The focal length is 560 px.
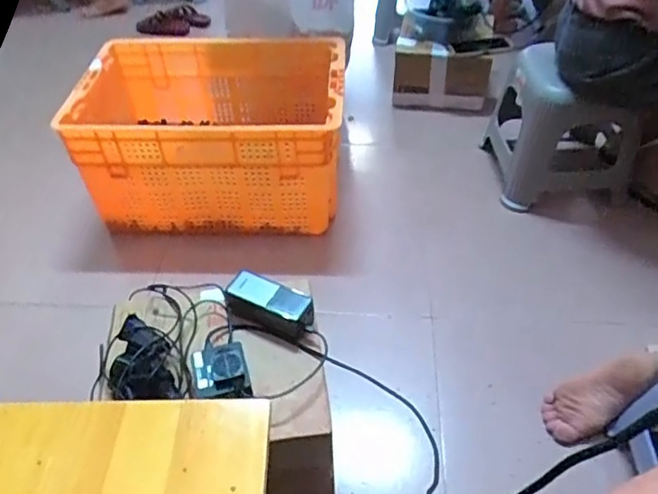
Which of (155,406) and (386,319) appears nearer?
(155,406)

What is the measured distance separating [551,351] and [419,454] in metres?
0.644

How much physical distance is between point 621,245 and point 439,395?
654 mm

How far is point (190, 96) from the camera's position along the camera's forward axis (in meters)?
1.501

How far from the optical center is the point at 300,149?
1.119 m

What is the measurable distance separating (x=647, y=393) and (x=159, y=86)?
50.99 inches

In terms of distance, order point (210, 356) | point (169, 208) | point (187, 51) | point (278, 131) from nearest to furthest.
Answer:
point (210, 356), point (278, 131), point (169, 208), point (187, 51)

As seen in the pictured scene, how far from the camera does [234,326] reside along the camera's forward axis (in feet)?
2.797

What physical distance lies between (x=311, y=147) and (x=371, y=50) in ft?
3.682

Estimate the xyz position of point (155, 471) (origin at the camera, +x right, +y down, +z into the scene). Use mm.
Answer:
(-133, 173, 434)

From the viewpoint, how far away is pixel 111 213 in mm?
1292

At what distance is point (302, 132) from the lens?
1.085 metres

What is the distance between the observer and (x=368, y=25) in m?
2.145

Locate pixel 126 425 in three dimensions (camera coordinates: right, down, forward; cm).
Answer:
(-16.5, 14.6, 46.1)

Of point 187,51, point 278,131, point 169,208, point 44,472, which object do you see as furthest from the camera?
point 187,51

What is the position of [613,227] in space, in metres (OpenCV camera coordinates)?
(0.668, -0.046, 1.327)

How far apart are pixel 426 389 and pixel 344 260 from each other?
502 mm

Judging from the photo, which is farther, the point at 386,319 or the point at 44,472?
the point at 386,319

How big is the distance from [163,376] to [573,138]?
122.4 cm

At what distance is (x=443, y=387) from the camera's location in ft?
3.418

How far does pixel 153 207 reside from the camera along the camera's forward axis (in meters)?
1.269

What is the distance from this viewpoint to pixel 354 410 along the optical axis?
1.018 m

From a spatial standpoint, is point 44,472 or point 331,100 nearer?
point 44,472
